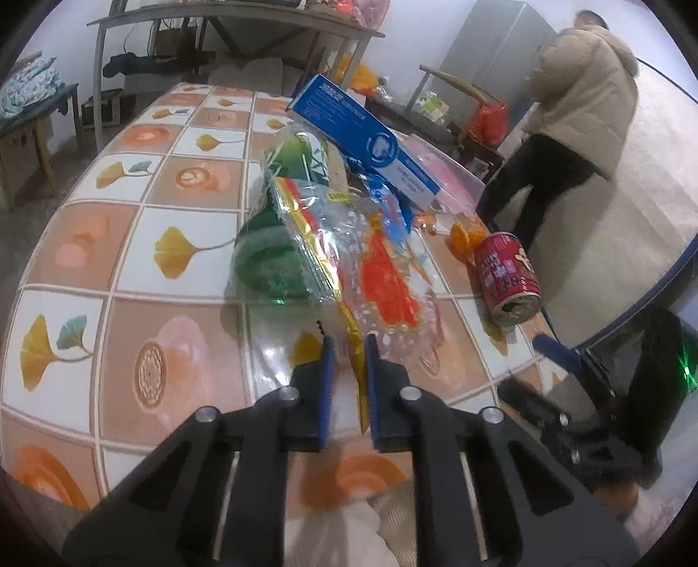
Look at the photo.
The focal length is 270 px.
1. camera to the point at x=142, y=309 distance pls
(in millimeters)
About 141 millimeters from the camera.
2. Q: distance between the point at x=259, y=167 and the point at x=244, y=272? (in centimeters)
Approximately 18.9 centimeters.
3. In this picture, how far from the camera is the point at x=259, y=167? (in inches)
Roughly 11.3 inches from the viewpoint.
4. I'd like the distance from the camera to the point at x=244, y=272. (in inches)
Roughly 6.1 inches.
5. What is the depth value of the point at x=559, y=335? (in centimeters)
115.3 centimeters.
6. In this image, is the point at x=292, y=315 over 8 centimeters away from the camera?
yes
